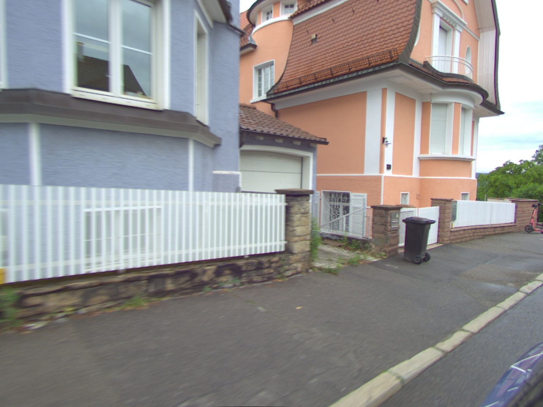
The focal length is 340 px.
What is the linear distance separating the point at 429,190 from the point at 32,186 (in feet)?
40.9

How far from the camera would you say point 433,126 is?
507 inches

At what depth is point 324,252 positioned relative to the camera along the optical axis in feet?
24.1

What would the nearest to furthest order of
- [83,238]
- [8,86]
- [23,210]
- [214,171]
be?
[23,210] < [83,238] < [8,86] < [214,171]

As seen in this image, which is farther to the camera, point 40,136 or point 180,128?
point 180,128

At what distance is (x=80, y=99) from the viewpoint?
405 cm

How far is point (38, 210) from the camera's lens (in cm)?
315

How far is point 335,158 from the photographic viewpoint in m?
12.5

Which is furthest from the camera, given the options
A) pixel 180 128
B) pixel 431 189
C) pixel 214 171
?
pixel 431 189

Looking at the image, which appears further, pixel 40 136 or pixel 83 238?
pixel 40 136

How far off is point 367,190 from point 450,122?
4.44m

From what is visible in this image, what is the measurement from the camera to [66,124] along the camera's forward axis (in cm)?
391

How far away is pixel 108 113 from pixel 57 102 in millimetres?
561

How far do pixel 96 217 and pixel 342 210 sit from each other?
401 inches

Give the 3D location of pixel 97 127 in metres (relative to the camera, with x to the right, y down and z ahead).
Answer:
(-2.23, -0.95, 4.18)

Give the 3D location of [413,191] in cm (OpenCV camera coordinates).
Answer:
(508, -41, 1247)

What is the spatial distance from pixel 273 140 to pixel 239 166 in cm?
105

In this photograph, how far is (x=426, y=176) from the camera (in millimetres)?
12825

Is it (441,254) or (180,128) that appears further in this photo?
(441,254)

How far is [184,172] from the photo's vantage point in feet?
16.6

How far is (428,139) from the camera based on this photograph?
12.8 metres

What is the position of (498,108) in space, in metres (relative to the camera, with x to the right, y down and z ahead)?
(10.47, -4.24, 16.23)

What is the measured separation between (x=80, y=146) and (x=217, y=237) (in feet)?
7.44
